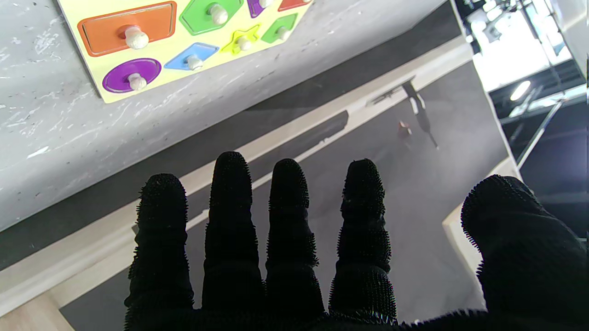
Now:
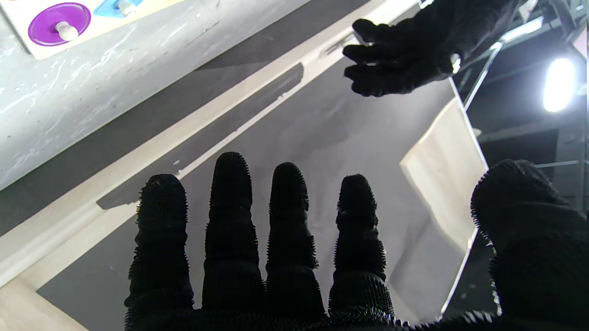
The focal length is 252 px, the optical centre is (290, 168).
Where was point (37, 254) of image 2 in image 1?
[69, 272]
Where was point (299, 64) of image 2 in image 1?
[344, 111]
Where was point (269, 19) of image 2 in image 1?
[320, 68]
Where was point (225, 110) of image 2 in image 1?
[266, 150]
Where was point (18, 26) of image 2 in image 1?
[95, 77]
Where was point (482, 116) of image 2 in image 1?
[537, 176]
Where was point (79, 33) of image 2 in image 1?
[147, 82]
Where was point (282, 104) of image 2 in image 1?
[323, 149]
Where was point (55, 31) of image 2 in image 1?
[127, 81]
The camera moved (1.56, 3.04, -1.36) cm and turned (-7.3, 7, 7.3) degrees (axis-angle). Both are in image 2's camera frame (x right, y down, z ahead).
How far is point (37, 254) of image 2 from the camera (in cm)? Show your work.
Match in image 1: (69, 272)
Lens distortion: small
With the camera's turn undone = (69, 272) rotated by (7.3, -7, -7.3) degrees = (37, 277)
Shift in y = 277 - 254 = 23 px
Pixels from centre = 277 - 168 = 109 px
Depth = (focal length * move down - pixels from centre * move ahead) / shift = (252 * 3.04 - 109 * (-1.36)) / 23 = (766.08 - (-148.24)) / 23 = 914.32 / 23 = 39.8 cm
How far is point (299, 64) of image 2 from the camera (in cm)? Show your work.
Match in image 1: (344, 111)
Lens distortion: small
With the camera's turn undone = (344, 111) rotated by (7.3, -7, -7.3) degrees = (304, 73)
Shift in y = 73 - 64 = 9 px, too small to triangulate
Depth by eye ≈ 70.8 cm
